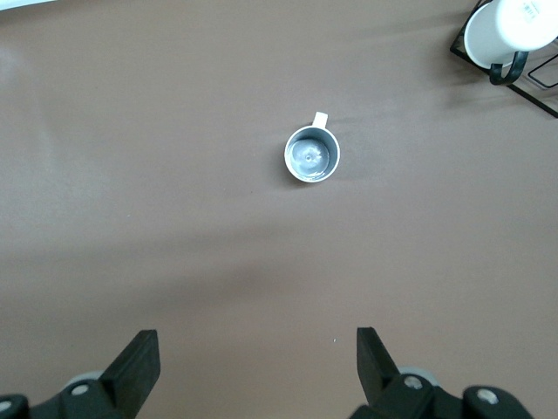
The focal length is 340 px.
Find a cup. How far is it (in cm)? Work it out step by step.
Location: (312, 147)
Edges: (291, 173), (333, 135)
Span in pixels = sqrt((333 - 291)^2 + (173 - 135)^2) = 57 px
True span: about 9.6 cm
Distance = focal length * true span / span in pixels = 340 * 9.6 / 57 = 57.3 cm
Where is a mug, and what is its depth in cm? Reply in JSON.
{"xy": [506, 30], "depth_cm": 44.1}
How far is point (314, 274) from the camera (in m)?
0.615
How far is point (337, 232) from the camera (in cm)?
60.7
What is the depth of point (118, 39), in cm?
58.9
